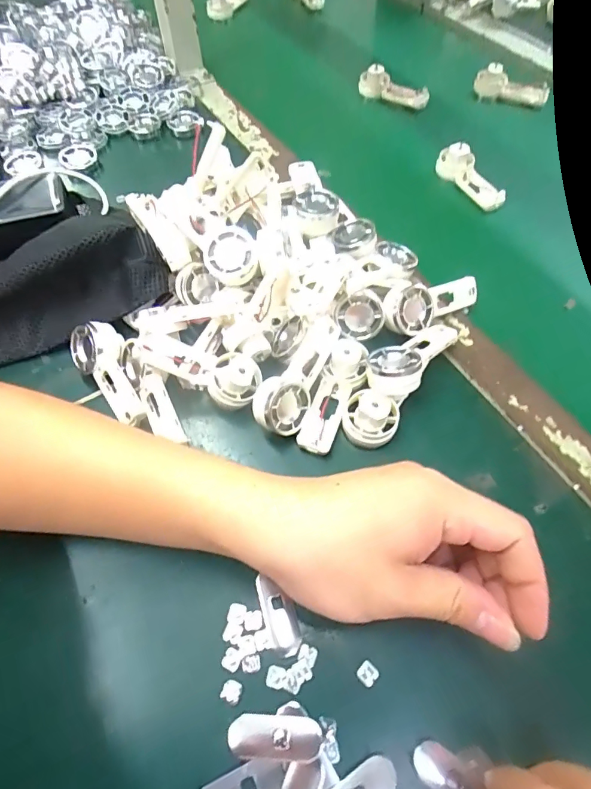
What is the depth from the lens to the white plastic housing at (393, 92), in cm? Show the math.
Edges: (359, 78), (429, 95)
Actual size parallel to the image plane ~ 9.5 cm
Size in the image = sqrt((429 - 359)**2 + (95 - 78)**2) = 72 px
Focal length ~ 440 px
Distance = focal length * actual size / size in the image = 440 * 9.5 / 72 = 58.1 cm
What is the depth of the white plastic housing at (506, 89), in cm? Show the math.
Edges: (474, 79), (549, 91)
Actual size parallel to the image plane ~ 10.1 cm
Size in the image = sqrt((549 - 474)**2 + (91 - 79)**2) = 76 px
Distance = focal length * actual size / size in the image = 440 * 10.1 / 76 = 58.5 cm
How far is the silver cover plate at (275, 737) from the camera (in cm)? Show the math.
Edges: (227, 735), (322, 739)
Actual size parallel to the image plane ~ 5.3 cm
Size in the image = sqrt((322 - 227)**2 + (739 - 735)**2) = 95 px
Distance = focal length * actual size / size in the image = 440 * 5.3 / 95 = 24.5 cm
